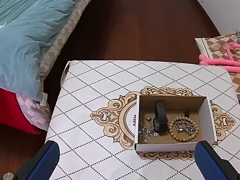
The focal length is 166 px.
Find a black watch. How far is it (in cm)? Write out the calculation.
Pixel: (159, 118)
Endpoints: (160, 101), (160, 134)
Size in pixels = 134 − 101 = 33 px
True size ≈ 8.2 cm
Distance from the camera = focal length × true size ÷ size in pixels = 166 × 8.2 ÷ 33 = 41.2 cm
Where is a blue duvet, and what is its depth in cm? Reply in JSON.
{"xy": [3, 26], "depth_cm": 47.4}
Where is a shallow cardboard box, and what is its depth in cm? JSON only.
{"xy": [208, 119], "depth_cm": 36.1}
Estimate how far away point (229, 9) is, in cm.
100.6
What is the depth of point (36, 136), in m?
0.89
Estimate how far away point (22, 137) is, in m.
0.88
